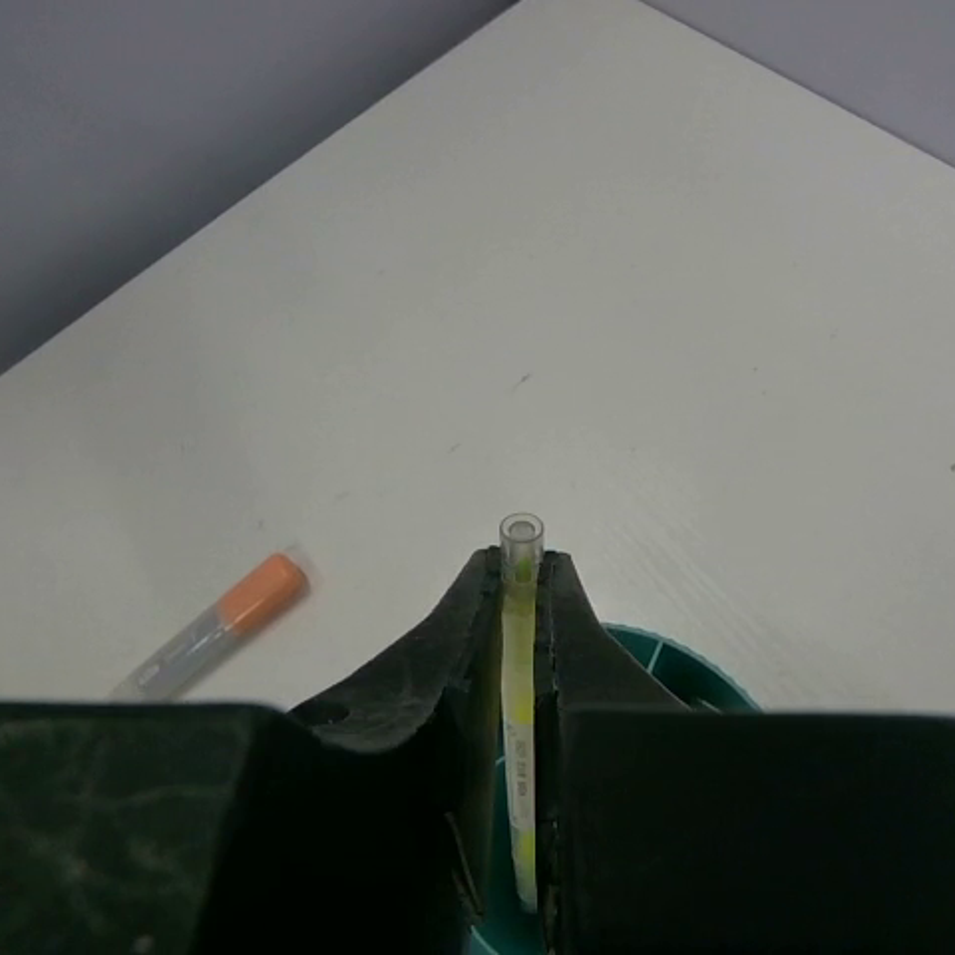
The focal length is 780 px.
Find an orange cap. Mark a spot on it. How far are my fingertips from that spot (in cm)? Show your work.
Where the fingertips would meet: pixel (521, 572), depth ≈ 14.9 cm
Orange cap: pixel (271, 587), depth ≈ 40.6 cm
Ahead = object depth − fingertip depth = 40.6 − 14.9 = 25.7 cm
Right of the fingertips ≈ -14.1 cm
Down from the fingertips ≈ 4.1 cm
Distance = √(ahead² + right² + down²) = √(25.7² + (-14.1)² + 4.1²) = 29.6 cm
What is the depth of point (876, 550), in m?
0.35
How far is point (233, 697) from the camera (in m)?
0.40
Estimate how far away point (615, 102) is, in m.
0.54
